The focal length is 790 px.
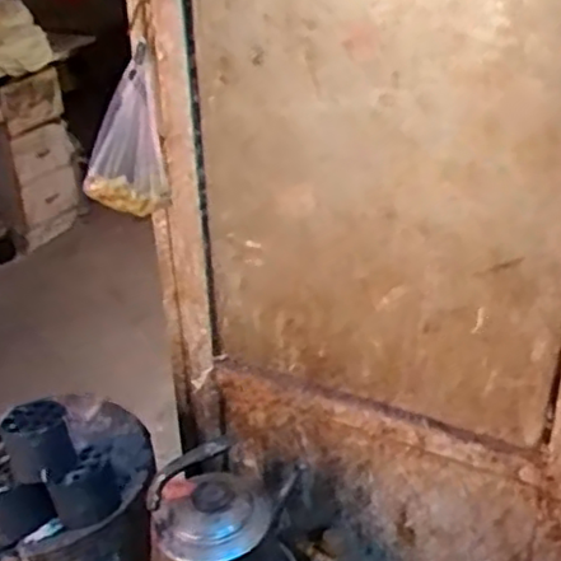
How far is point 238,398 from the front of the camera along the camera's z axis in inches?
55.37

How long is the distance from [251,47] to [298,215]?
245 millimetres

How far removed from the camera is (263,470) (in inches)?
56.66

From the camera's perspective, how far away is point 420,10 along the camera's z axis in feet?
3.131

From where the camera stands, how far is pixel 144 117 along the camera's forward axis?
3.999ft

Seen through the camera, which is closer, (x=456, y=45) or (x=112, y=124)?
(x=456, y=45)

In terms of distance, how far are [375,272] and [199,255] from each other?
336mm

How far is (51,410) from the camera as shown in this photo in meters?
1.212

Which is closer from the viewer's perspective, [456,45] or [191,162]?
[456,45]

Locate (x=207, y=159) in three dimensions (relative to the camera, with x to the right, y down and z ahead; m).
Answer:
(-0.108, -0.181, 1.191)

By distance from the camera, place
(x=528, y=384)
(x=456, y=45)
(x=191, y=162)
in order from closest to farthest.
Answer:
(x=456, y=45)
(x=528, y=384)
(x=191, y=162)

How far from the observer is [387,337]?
3.880 feet

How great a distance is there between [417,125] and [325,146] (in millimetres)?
136

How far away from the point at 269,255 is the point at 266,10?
0.362m

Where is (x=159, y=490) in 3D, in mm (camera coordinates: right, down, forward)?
(-174, 304, 1136)

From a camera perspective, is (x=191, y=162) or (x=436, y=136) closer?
(x=436, y=136)

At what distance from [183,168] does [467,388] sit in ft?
1.784

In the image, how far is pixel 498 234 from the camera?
3.408 ft

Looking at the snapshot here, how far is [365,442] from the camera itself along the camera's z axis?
1290 mm

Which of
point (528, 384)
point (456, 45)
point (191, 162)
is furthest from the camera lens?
point (191, 162)

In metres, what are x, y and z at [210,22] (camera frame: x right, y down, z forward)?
(-0.098, -0.364, 1.127)

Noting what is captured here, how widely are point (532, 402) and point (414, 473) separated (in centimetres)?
27.0

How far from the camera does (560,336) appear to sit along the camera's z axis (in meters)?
1.031
